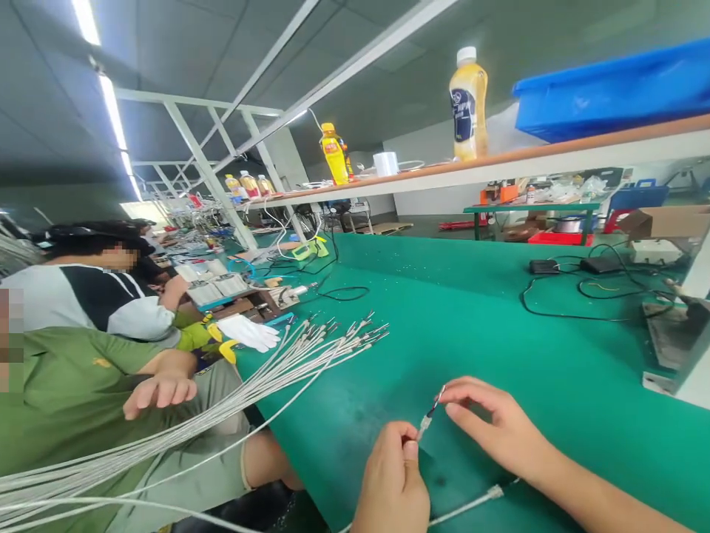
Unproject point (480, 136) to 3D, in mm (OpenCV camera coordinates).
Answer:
(235, -322, 392)

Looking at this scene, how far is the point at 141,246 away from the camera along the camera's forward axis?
1.216 m

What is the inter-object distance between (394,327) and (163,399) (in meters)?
0.431

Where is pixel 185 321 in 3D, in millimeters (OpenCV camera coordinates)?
(-774, 345, 1296)

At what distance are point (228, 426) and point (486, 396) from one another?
34.27 inches

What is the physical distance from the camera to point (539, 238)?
7.873 feet

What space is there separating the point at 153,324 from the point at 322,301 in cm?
66.5

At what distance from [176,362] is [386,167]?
0.817 m

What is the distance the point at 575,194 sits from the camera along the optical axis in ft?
5.652

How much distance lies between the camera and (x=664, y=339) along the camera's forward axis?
32.4cm

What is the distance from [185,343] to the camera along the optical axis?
1.143 m

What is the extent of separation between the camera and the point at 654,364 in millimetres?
293

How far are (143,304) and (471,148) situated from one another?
4.033 feet

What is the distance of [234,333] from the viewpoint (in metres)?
0.633

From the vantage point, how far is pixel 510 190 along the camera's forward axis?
230.5 centimetres

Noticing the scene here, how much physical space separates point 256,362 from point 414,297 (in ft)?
1.490

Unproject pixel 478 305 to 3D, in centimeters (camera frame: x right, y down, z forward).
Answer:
(33.3, 13.8, 57.1)

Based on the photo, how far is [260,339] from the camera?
62.8 centimetres
